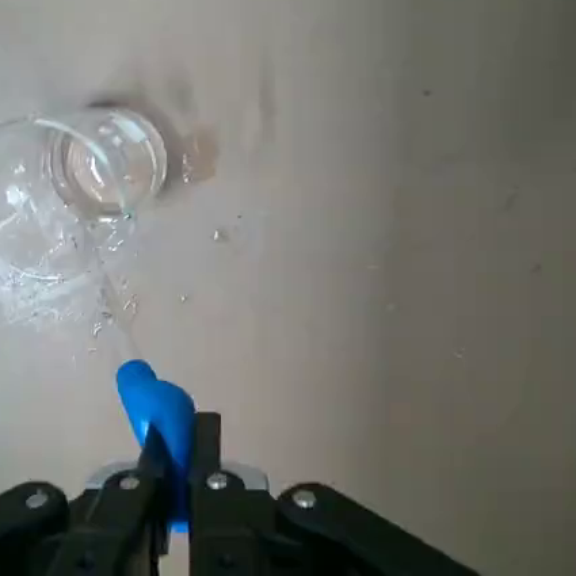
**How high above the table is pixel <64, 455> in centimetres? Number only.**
0.0

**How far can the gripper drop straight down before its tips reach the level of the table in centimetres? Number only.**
26.0

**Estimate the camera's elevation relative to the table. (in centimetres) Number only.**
38.5

